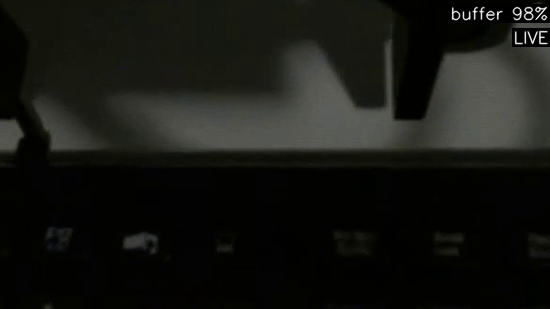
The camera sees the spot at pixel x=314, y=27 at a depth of 0.19 m.
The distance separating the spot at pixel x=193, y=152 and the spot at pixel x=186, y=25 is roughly 0.04 m.
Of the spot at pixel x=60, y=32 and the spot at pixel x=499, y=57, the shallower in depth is the spot at pixel x=499, y=57.
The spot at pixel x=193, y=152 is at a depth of 0.18 m.
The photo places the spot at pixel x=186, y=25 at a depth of 0.19 m.
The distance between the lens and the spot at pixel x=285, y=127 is 0.18 m.
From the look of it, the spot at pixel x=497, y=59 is 0.17 m from the camera.
